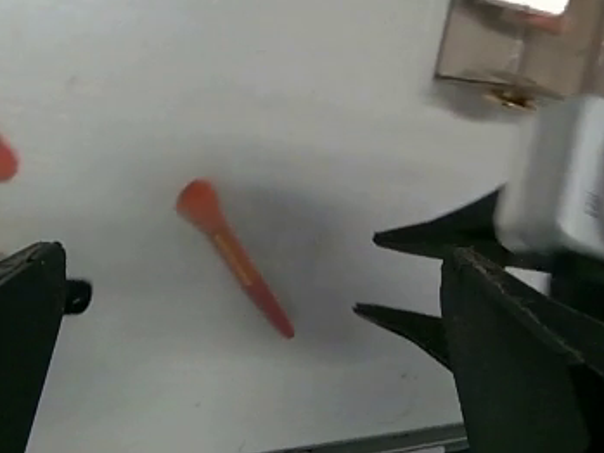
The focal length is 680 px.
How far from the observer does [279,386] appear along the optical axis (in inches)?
16.51

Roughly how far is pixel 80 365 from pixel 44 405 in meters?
0.025

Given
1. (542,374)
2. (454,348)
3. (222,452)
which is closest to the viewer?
(542,374)

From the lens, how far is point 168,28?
0.321 meters

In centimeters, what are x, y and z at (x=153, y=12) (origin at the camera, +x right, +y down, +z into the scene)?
(-7.1, -10.2, 31.5)

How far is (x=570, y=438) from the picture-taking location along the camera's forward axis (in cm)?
8.6

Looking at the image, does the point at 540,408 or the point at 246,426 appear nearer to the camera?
the point at 540,408

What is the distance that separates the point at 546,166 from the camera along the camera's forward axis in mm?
173

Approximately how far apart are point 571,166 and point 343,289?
0.273m

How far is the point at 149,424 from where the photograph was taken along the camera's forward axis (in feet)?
1.226

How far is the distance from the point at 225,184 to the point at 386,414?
0.715 feet

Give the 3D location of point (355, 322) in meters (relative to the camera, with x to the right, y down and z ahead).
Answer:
(0.034, 0.061, 0.441)

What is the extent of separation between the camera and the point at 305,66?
0.371 m

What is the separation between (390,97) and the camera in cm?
41.0

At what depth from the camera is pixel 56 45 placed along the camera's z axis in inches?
11.58

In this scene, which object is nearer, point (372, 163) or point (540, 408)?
point (540, 408)

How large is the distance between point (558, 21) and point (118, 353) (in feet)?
1.086

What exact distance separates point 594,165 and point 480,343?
0.219ft

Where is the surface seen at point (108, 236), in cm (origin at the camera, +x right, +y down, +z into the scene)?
(-9.5, 0.4, 33.1)

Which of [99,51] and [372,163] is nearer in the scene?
[99,51]

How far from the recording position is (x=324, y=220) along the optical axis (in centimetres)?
40.6

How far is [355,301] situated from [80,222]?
0.187m

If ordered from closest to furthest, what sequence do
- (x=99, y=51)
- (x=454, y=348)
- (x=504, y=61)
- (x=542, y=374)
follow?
1. (x=542, y=374)
2. (x=454, y=348)
3. (x=99, y=51)
4. (x=504, y=61)
